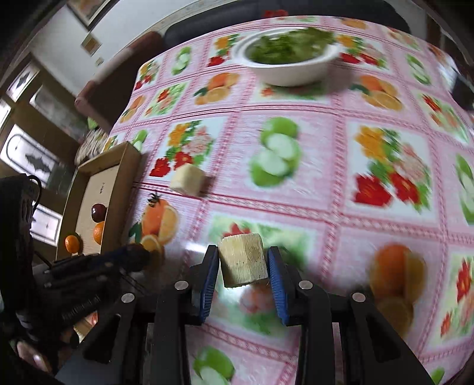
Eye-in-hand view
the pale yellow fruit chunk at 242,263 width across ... 2.8 centimetres
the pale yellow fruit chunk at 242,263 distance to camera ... 10.7 centimetres
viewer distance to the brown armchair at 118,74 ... 84.7 centimetres
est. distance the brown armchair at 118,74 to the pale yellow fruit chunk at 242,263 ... 153.4 centimetres
